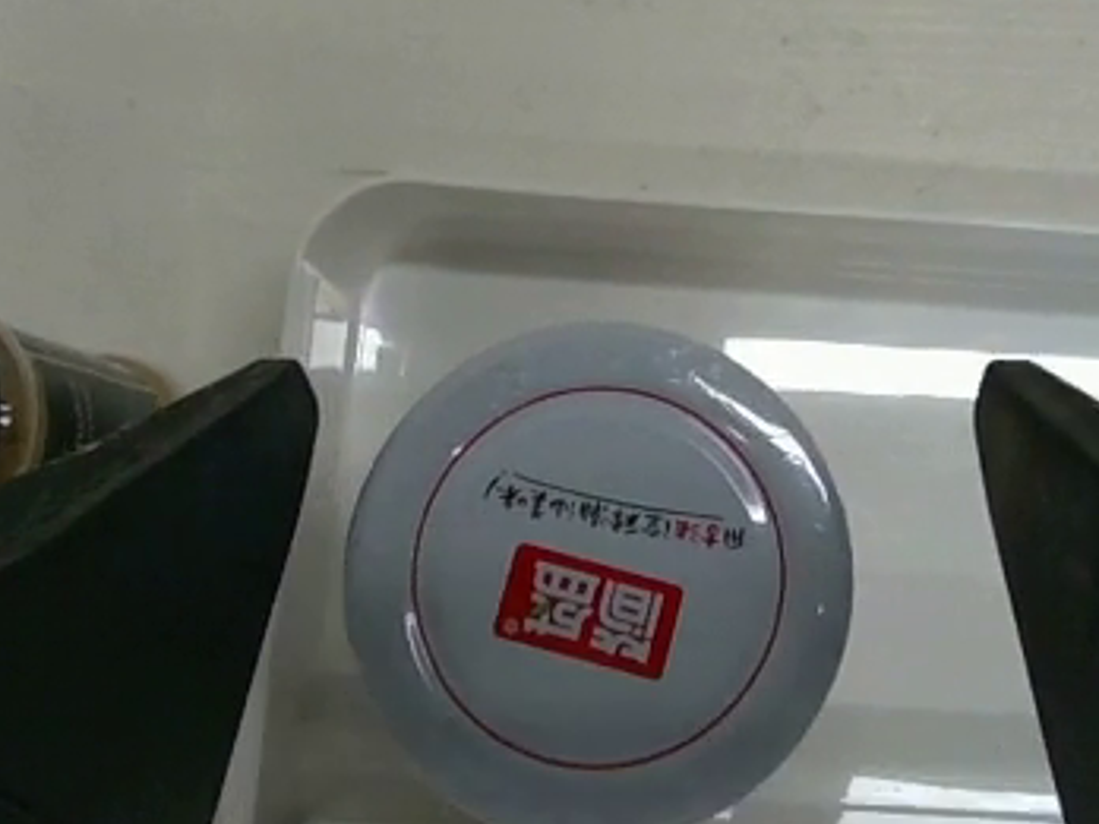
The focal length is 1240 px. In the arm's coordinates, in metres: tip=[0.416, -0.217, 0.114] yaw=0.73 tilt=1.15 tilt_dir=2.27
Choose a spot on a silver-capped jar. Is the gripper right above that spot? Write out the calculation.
Silver-capped jar: pixel (598, 579)
Where the gripper would land: (638, 393)
Gap right in the image ≈ -0.004 m
Gap up in the image ≈ -0.021 m
Image right, in the arm's axes = (cos(yaw), sin(yaw)) = (cos(0.73), sin(0.73)) = (0.745, 0.667)
Image up, in the arm's axes = (-sin(yaw), cos(yaw)) = (-0.667, 0.745)
Move = gap right × image right + gap up × image up = -0.004 × (0.745, 0.667) + (-0.021) × (-0.667, 0.745) = (0.011, -0.018) m
Target = tip + move = (0.416, -0.217) + (0.011, -0.018) = (0.427, -0.235) m
Distance to move = √(0.011² + (-0.018)²) = 0.021 m
Lined up (within 0.02 m)? 0.021 ≥ 0.02, so no
